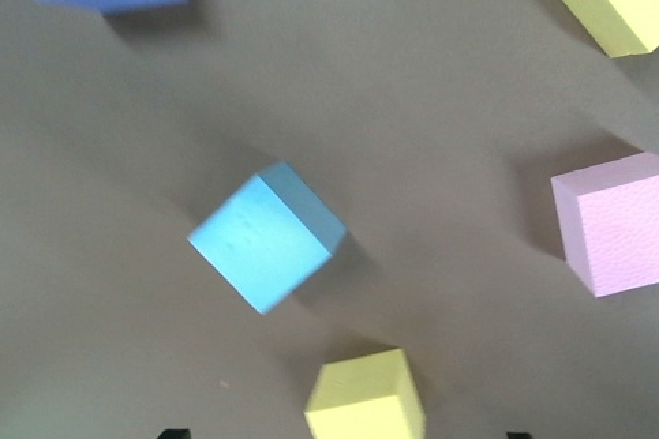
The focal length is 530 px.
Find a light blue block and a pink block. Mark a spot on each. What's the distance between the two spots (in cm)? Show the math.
Light blue block: at (274, 232), depth ≈ 30.2 cm
Pink block: at (629, 212), depth ≈ 27.7 cm
Gap across the image ≈ 19.1 cm
Depth gap = 30.2 - 27.7 = 2.5 cm
Straight-line distance = √(gap across the image² + depth gap²) = √(19.1² + 2.5²) = 19.3 cm
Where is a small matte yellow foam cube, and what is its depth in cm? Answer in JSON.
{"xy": [366, 419], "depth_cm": 33.1}
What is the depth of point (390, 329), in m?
0.38
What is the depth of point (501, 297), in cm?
36.6
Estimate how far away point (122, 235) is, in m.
0.37
